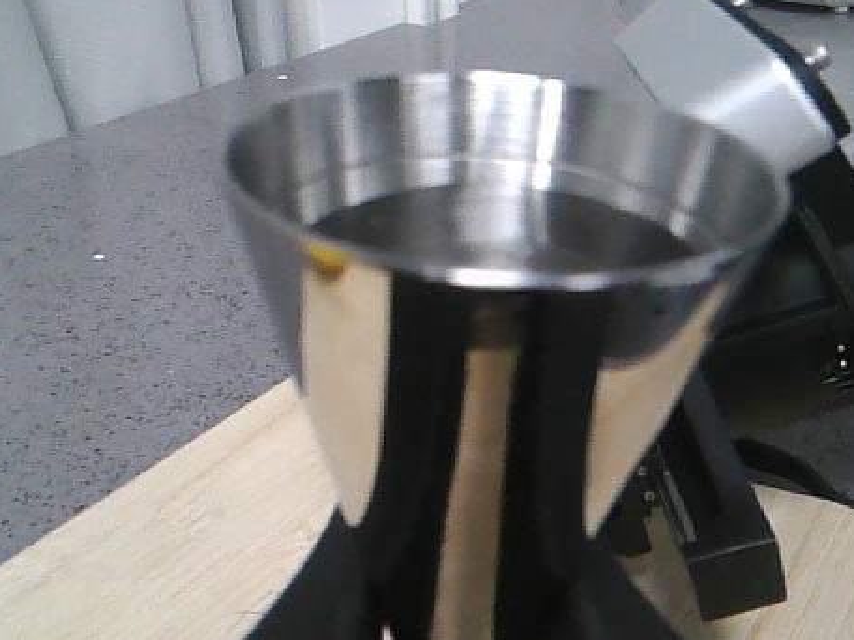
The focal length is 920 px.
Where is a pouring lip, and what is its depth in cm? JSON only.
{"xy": [682, 270], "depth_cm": 6.4}
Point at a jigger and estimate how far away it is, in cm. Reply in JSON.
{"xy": [504, 257], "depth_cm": 10.3}
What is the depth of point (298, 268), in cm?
6.7
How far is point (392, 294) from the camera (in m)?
0.062
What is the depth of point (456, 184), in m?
0.105
